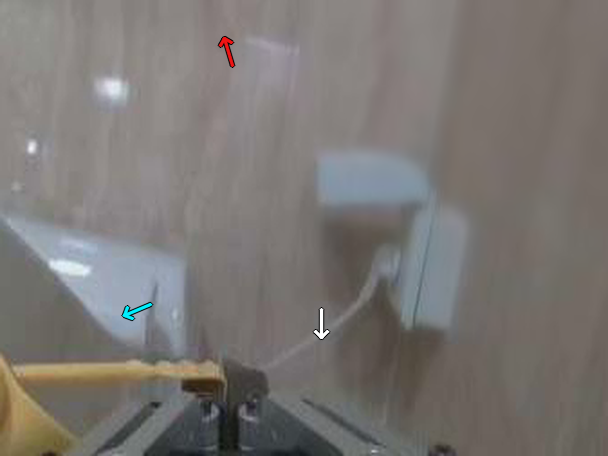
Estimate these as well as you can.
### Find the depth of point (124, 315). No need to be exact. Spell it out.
Four hundred eighty-three millimetres.

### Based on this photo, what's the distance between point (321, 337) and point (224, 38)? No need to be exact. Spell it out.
Two hundred sixty-seven millimetres.

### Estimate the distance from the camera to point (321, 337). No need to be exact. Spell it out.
Six hundred forty-eight millimetres.

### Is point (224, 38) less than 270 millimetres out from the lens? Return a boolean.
False

